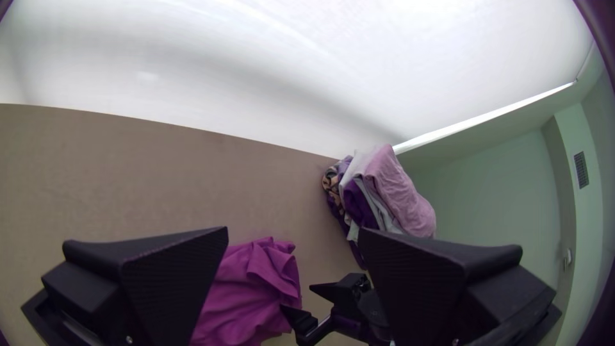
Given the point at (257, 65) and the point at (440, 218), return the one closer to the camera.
the point at (257, 65)
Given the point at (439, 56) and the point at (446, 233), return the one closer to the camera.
the point at (439, 56)
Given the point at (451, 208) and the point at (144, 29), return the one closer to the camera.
the point at (144, 29)
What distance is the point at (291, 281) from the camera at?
370 millimetres
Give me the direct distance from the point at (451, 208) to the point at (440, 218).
130 millimetres
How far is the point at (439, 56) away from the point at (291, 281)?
578 millimetres
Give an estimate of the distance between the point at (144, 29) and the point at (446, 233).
2124 millimetres
